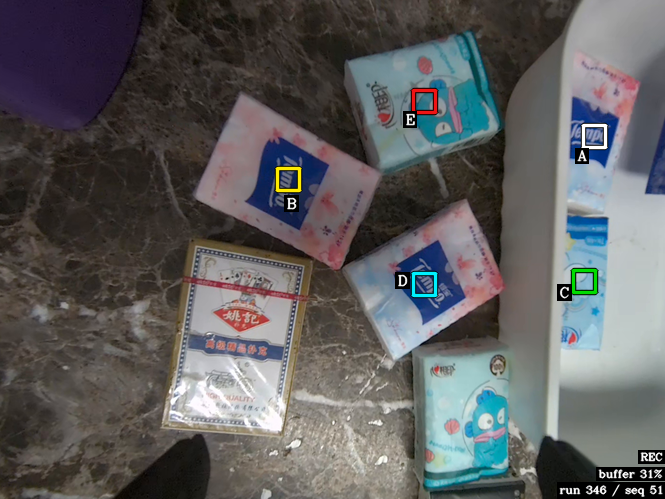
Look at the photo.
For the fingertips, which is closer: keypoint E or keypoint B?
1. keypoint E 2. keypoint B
2. keypoint B

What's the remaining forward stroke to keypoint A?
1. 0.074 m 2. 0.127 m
2. 0.127 m

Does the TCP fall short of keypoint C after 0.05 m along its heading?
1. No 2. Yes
2. Yes

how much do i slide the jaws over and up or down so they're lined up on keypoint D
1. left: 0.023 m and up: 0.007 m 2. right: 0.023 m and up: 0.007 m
2. right: 0.023 m and up: 0.007 m

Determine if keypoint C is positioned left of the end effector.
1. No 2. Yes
1. No

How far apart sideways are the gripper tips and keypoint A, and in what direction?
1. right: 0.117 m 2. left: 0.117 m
1. right: 0.117 m

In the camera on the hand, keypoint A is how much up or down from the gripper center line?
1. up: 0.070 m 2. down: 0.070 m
1. up: 0.070 m

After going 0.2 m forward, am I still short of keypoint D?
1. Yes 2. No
2. No

